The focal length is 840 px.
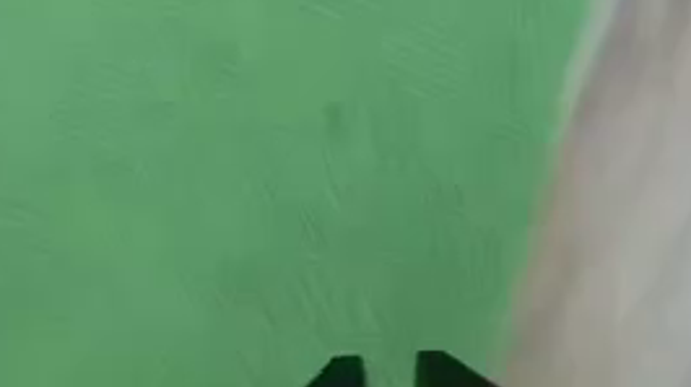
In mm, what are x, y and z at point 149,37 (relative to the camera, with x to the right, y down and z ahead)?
(-37, -29, 157)

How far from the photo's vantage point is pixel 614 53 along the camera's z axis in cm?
17.7

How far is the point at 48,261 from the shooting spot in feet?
0.483

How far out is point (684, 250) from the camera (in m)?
0.175

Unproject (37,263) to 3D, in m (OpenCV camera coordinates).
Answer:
(-0.055, 0.013, 0.147)

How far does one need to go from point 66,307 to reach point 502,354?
8.3cm

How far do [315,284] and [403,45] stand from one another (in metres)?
0.050

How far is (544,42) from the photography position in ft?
0.572

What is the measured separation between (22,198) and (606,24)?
0.396 ft

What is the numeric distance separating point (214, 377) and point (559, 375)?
68mm

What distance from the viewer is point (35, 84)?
0.495 ft

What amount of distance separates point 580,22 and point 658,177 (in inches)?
1.41

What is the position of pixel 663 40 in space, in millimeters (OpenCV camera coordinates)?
(66, -32, 180)

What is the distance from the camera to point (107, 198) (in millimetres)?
151

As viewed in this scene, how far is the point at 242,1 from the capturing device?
0.530 feet

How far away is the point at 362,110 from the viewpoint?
16.4cm

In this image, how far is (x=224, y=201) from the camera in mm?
156
